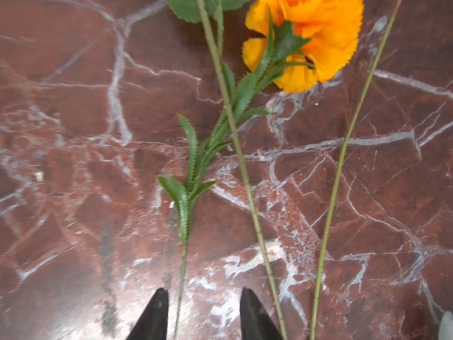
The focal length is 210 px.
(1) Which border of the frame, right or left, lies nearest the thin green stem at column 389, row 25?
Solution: Right.
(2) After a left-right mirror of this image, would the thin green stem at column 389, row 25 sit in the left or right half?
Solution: Left.
